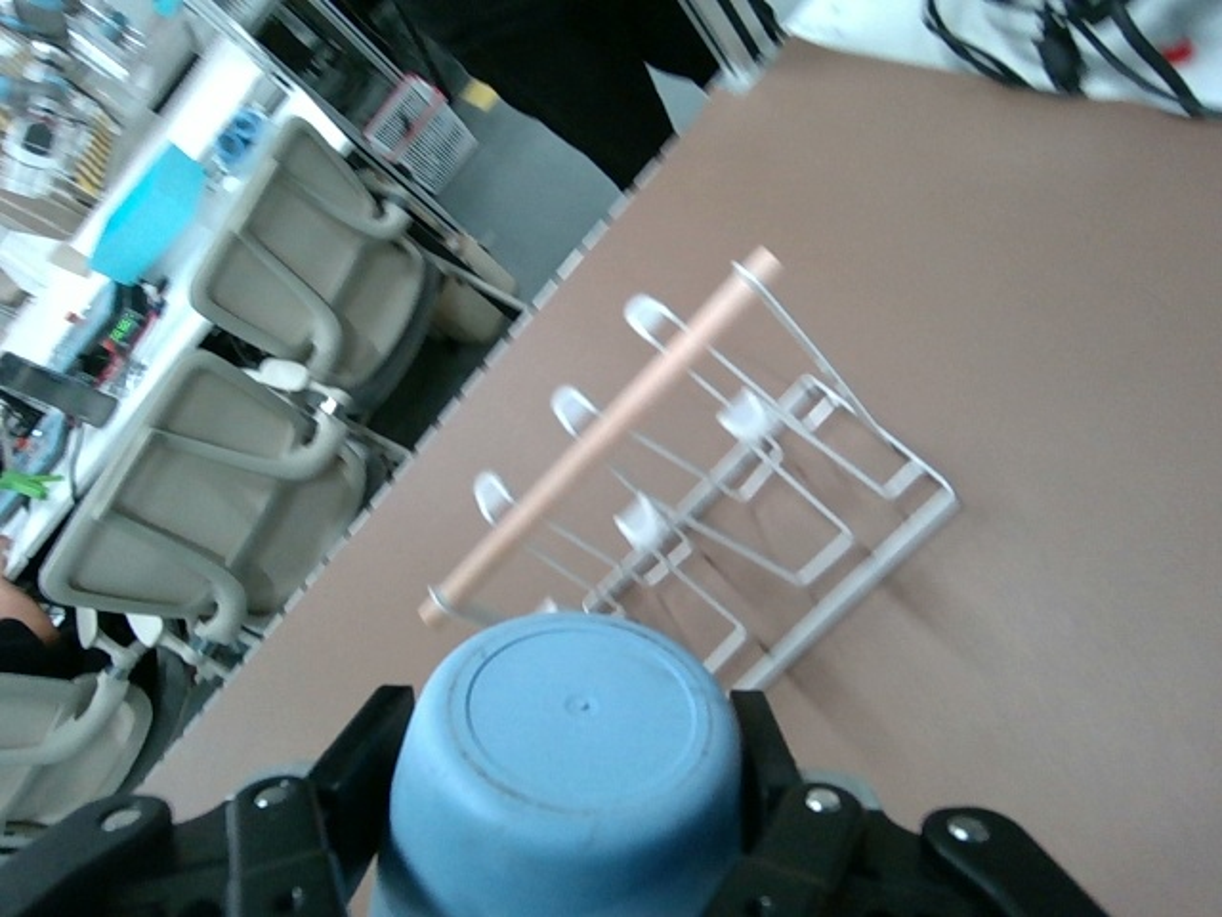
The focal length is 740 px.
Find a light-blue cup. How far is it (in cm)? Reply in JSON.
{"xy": [566, 784], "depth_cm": 11.9}
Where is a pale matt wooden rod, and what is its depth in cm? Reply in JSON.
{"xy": [728, 304], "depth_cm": 34.3}
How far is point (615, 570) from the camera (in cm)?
53.5
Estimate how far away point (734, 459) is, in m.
0.517
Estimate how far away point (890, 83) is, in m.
0.586
